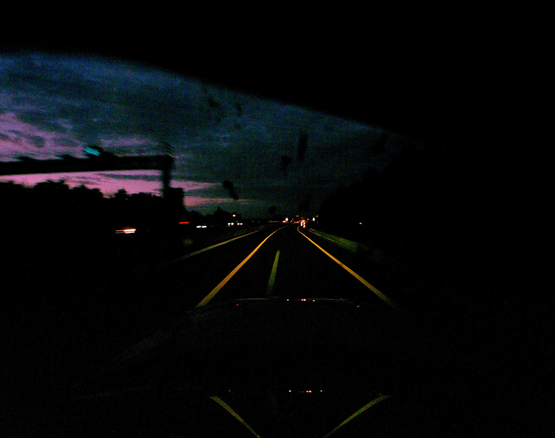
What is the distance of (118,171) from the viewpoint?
1768 centimetres

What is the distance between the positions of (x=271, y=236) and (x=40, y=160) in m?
21.1

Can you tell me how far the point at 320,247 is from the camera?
1157 centimetres

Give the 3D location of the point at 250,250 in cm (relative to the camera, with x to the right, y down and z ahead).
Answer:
(-156, 165, 1057)

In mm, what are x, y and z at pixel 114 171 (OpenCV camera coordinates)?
(-14236, -3885, 17672)

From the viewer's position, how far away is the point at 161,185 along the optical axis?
16.7 metres

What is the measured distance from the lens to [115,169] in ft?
55.9

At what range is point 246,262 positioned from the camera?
292 inches

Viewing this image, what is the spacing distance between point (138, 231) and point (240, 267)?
3300 centimetres

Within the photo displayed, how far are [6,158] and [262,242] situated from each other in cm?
2392

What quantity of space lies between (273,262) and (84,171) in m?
19.5

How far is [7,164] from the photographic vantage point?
17.2 m

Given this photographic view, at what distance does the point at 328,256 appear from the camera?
28.3 ft

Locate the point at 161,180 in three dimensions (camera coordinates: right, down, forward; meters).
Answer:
(-9.65, -2.96, 16.79)

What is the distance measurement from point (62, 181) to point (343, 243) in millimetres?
66467

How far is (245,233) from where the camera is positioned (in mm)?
24717

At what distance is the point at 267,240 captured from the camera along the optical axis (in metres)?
16.2
